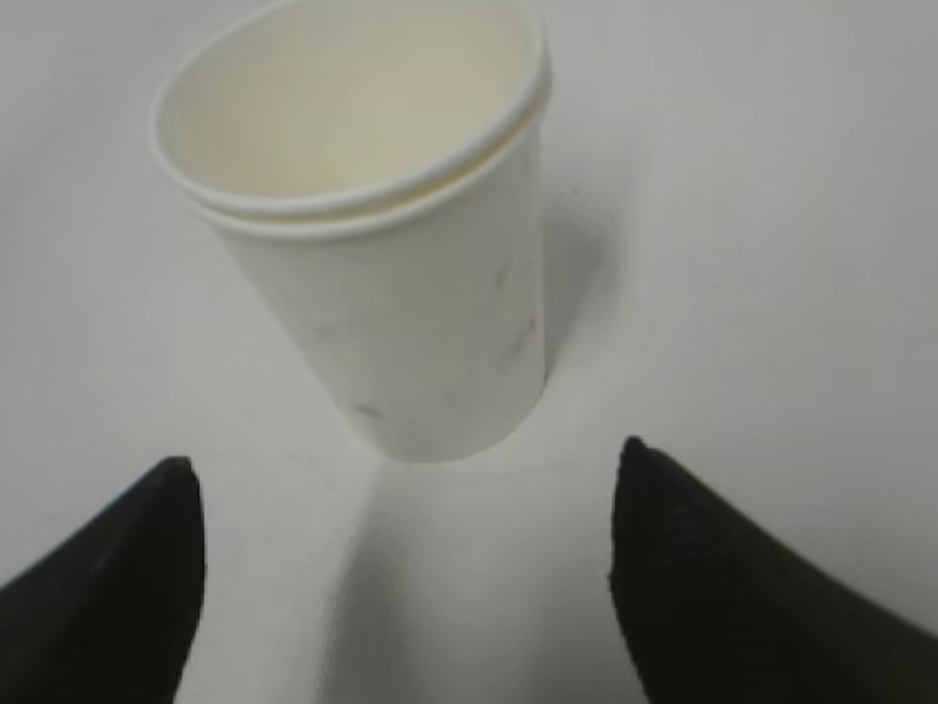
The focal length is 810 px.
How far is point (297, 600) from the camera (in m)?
0.173
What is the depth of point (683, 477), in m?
0.104
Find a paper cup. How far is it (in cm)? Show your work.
Location: (350, 134)
Endpoints: (282, 3), (543, 351)
Span in the image = sqrt((543 - 282)^2 + (351 - 3)^2) = 435 px
Actual span: about 9.2 cm
Distance from the camera = focal length * actual span / span in the image = 810 * 9.2 / 435 = 17.1 cm
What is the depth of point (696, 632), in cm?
9.2
